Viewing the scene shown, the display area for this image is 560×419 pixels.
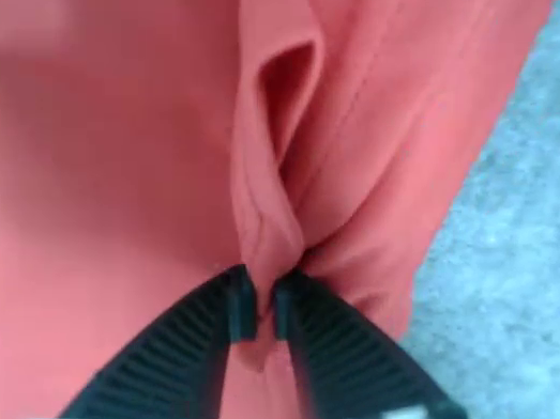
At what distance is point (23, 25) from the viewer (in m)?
0.106

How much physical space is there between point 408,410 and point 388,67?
6.7cm

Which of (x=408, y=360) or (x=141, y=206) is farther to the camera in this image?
(x=141, y=206)

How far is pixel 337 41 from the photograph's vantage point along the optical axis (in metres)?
0.103

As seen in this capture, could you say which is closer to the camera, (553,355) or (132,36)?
(132,36)

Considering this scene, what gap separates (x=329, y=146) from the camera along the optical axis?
110mm

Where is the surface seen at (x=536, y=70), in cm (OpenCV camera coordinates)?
(5.7, -3.1, 10.6)

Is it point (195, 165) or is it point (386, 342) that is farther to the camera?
point (195, 165)

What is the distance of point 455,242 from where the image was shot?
124mm

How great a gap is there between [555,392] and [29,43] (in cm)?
16.8

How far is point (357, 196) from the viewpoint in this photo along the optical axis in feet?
0.370

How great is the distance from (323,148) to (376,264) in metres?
0.032

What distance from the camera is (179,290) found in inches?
5.45

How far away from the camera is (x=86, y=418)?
8.1cm

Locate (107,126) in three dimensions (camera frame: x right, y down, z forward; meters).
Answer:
(-0.041, -0.020, 0.117)

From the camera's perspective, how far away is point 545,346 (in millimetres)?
136

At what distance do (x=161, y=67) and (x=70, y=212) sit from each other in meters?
0.045

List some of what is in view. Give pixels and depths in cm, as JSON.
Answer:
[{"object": "red shirt", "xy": [110, 153], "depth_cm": 12.0}]
